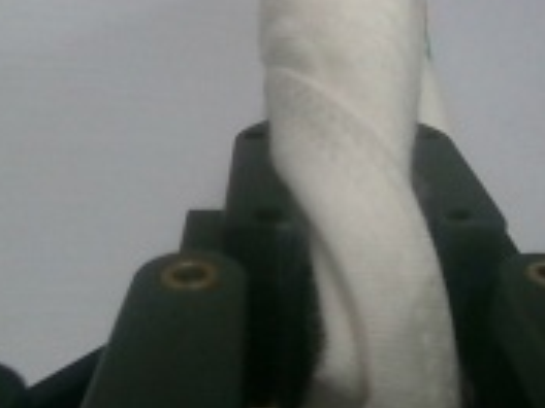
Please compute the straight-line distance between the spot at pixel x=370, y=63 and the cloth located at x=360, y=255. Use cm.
2.7 cm

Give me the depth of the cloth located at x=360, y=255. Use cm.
8.4 cm

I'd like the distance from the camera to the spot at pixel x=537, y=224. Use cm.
21.8 cm

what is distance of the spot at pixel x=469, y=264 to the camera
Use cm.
8.8 cm

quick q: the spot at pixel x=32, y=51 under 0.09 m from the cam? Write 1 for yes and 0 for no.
0

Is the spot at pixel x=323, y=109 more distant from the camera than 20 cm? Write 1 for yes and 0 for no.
0

